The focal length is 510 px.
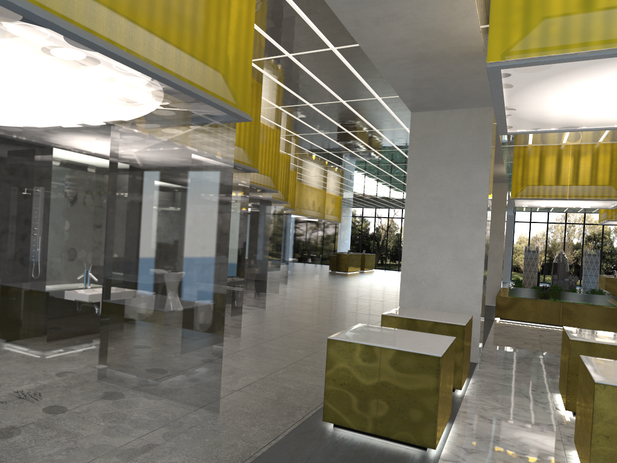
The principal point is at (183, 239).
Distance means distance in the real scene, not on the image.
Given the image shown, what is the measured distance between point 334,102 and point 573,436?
8.91 metres

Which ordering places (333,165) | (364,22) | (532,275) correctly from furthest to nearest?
(333,165) > (532,275) > (364,22)

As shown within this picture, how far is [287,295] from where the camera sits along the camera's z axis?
2168 cm

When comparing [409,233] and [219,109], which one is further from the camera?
[409,233]

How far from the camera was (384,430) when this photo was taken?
19.8ft

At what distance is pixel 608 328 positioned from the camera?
52.4ft

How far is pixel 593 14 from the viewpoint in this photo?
15.0 feet

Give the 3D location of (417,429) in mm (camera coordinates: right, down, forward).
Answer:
(2646, 2153, 5825)

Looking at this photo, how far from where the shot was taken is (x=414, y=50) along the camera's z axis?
312 inches

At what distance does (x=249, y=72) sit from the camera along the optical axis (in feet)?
22.0

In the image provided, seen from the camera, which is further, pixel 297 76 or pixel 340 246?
pixel 340 246

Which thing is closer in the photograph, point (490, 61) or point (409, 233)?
point (490, 61)

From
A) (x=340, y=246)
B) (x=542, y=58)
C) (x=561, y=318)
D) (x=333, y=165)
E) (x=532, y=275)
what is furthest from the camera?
(x=340, y=246)

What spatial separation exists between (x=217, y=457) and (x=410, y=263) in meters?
7.93

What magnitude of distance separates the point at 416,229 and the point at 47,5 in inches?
391

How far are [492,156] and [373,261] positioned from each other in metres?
37.8

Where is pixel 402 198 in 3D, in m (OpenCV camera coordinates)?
(16.09, -3.03, 37.72)

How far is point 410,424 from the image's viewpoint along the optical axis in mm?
5869

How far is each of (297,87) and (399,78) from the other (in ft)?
10.1

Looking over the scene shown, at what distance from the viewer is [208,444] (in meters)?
5.73

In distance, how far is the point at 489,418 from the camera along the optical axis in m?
7.24

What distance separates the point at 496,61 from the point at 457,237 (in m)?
6.89

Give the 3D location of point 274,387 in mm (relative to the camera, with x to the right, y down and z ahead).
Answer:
(1417, 2330, 8067)
